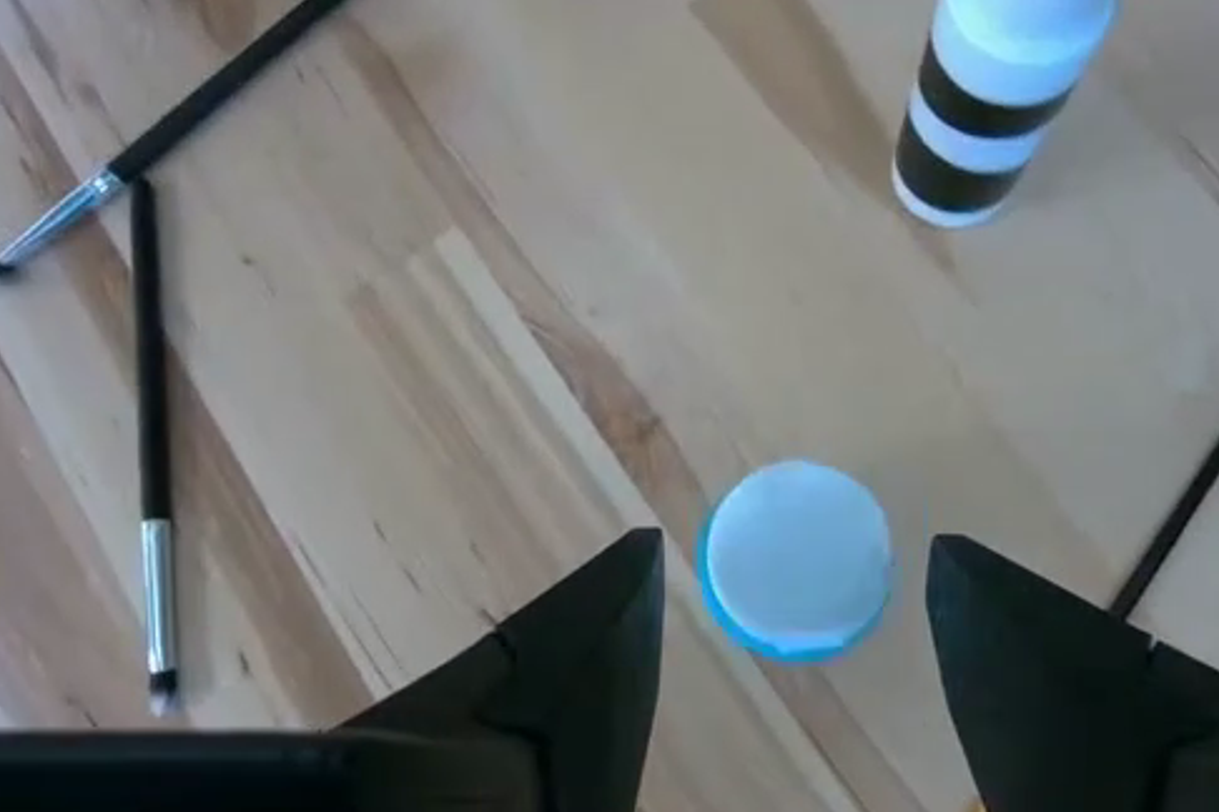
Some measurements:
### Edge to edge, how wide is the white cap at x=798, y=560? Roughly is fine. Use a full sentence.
For the white cap at x=798, y=560, the width is 1 inch.

